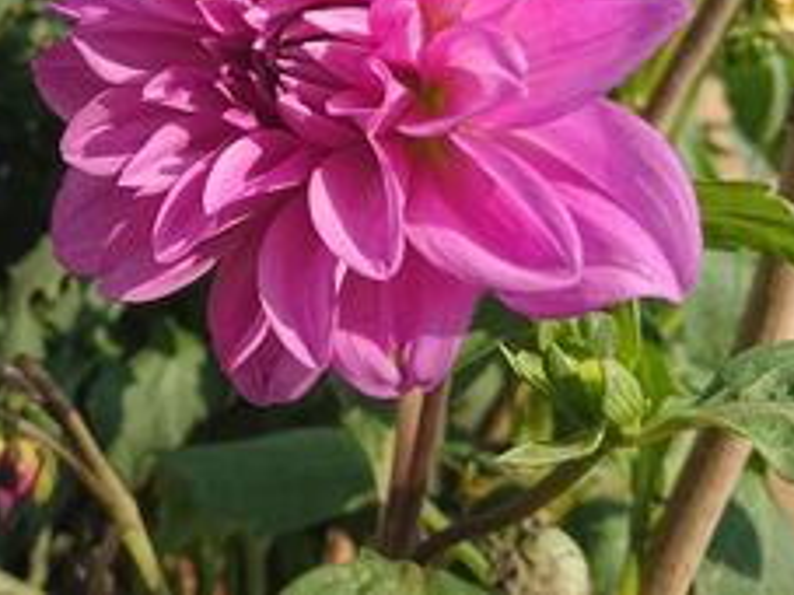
> Checking: how far is the green stem near [508, 509] from my camera right now, in cm? Tell me briefly.
About 47.2 centimetres.
> Judging from the image, how far is the green stem near [508, 509] from the pink dahlia flower near [379, 50], in cm? Tell me briefly.
Around 15.0 centimetres, point to point.
> Q: distance between point [606, 274] and point [355, 180], in cm? Tell me briefly.
roughly 5.1 centimetres
> Tell me the distance from the camera to the pink dahlia flower near [379, 50]. Use cm. Tell me briefly.
37.3 centimetres.
> Let me know the depth of point [606, 274]. Use cm. Tell me briefly.
Depth: 35.6 centimetres.
> What's the camera depth reading for point [355, 180], in cm? Tell me briefly.
Roughly 38.0 centimetres from the viewpoint.
> How far is point [320, 78] from me, looking through this camera, in cm? Answer in a sentence.
The camera is 37.8 centimetres from point [320, 78].
